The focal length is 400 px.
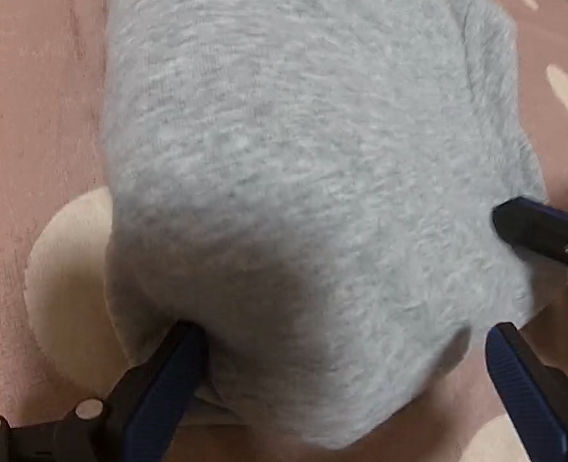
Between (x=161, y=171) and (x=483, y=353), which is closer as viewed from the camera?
(x=161, y=171)

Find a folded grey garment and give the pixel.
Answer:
(299,108)

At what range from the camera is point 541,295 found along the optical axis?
0.497 ft

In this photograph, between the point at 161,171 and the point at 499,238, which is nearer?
the point at 161,171

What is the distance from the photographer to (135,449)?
0.069 meters

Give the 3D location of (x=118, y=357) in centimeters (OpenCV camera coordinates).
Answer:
(-4.8, 3.5, 10.3)

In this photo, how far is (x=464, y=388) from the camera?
0.129m

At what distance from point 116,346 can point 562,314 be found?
196 mm

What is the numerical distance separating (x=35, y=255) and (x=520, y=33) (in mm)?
406

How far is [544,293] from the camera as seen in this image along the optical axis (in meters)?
0.153

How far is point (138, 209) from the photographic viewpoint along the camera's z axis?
0.087 m

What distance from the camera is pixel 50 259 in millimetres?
106

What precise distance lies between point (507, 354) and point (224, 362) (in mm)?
74

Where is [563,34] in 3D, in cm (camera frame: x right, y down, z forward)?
(33.5, -24.7, 35.7)

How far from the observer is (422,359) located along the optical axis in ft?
0.364

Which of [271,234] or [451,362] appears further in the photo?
[451,362]

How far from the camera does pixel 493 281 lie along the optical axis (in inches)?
5.41
